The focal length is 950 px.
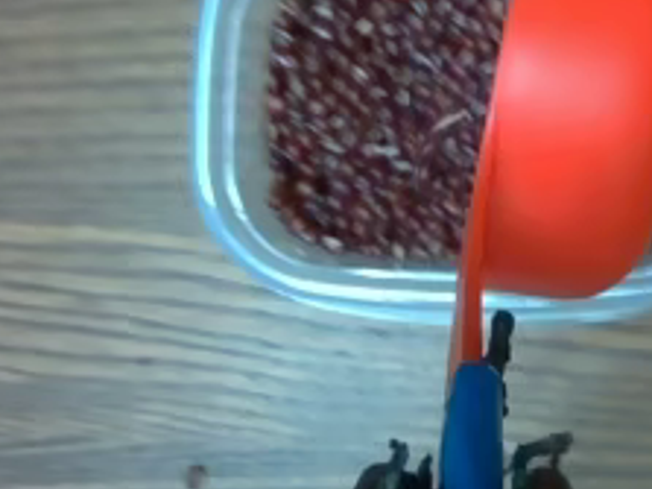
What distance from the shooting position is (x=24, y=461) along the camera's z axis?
1.177ft

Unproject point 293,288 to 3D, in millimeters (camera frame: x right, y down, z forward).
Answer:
(-8, 12, 267)

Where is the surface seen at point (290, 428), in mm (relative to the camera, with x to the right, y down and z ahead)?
(-10, 63, 340)

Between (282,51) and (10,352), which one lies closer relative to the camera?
(282,51)

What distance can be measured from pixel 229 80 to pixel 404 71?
0.184ft

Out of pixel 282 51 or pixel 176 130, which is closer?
pixel 282 51

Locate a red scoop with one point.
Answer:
(586, 101)

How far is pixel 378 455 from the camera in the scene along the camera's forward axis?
334 mm

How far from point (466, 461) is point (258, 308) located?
26.2 cm

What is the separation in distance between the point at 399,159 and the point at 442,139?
0.01 metres

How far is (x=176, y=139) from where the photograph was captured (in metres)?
0.35

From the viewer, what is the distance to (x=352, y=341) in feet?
1.10

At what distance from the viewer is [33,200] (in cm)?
36.0

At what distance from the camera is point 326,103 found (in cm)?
29.8

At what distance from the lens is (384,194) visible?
0.30 metres

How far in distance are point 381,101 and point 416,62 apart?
0.02 metres

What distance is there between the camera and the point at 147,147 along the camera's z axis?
35.2 cm
